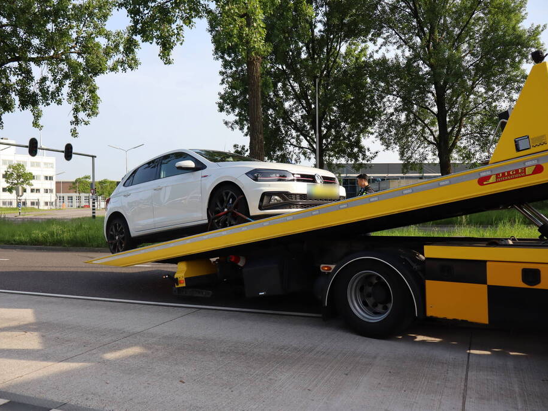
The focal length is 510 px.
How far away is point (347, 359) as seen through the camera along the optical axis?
4.37 metres

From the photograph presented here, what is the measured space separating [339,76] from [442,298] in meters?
27.3

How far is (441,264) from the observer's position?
15.2 feet

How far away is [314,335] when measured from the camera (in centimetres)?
522

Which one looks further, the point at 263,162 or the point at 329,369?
the point at 263,162

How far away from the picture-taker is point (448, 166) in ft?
87.4

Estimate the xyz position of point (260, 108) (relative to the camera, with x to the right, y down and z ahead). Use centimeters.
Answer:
(-45, -311, 1640)

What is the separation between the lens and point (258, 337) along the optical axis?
5158mm

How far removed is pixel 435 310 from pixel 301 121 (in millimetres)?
27583

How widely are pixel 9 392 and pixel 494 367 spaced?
373cm

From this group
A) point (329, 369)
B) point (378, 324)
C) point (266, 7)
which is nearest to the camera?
point (329, 369)

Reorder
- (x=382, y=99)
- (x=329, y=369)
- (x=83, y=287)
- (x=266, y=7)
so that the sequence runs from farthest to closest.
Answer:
1. (x=382, y=99)
2. (x=266, y=7)
3. (x=83, y=287)
4. (x=329, y=369)

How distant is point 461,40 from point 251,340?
25838 millimetres

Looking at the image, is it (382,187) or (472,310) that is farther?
(382,187)

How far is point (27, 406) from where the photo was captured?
3397mm

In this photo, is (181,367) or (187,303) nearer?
(181,367)

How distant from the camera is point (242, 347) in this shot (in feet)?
15.7

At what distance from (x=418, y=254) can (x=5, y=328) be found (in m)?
4.46

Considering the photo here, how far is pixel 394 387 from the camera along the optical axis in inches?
146

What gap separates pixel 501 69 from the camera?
84.4 ft

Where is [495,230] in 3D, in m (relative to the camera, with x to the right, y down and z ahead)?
(4.85, 0.54, 11.29)

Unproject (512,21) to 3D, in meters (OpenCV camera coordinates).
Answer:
(12.10, -9.30, 26.19)

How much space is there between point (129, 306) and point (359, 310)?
3.27 m
